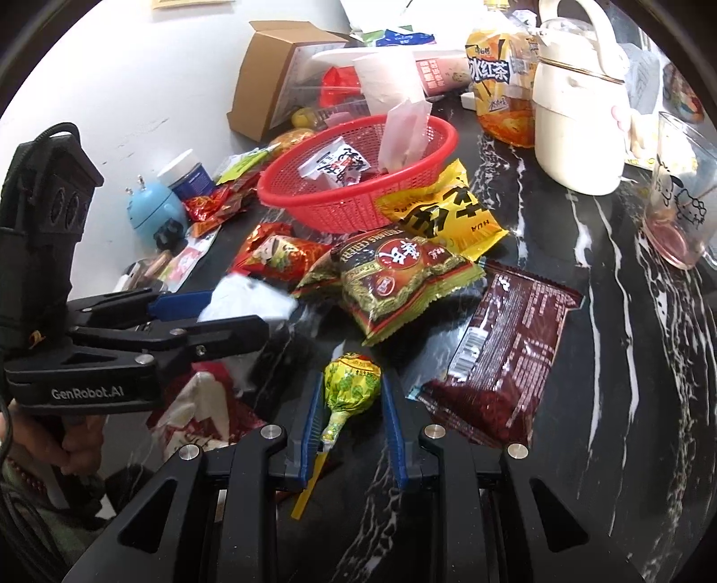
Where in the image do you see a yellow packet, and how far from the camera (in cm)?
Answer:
(444, 206), 15.0 centimeters
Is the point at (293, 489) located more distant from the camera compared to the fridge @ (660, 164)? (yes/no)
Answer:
No fridge in view, so I can't say.
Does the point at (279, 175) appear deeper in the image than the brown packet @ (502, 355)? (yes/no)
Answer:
yes
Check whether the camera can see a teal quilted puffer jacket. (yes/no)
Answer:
no
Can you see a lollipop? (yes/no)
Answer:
yes
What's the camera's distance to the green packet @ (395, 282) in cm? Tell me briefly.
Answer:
12.4 centimeters, roughly.
